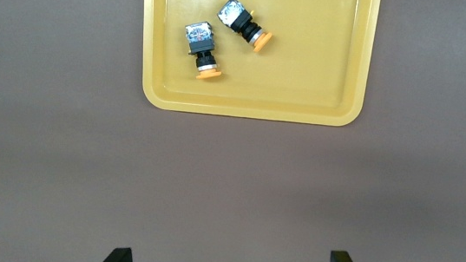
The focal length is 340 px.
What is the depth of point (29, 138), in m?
0.555
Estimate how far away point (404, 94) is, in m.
0.529
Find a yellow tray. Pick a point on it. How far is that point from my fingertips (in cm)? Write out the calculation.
Where the fingertips would meet: at (234, 258), depth ≈ 16.4 cm
Yellow tray: at (314, 87), depth ≈ 53.0 cm
Forward = object depth − fingertip depth = 53.0 − 16.4 = 36.6 cm
Right of the fingertips ≈ 10.2 cm
Down from the fingertips ≈ -13.6 cm
Straight-line distance = √(forward² + right² + down²) = √(36.6² + 10.2² + (-13.6)²) = 40.4 cm
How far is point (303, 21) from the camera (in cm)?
50.6
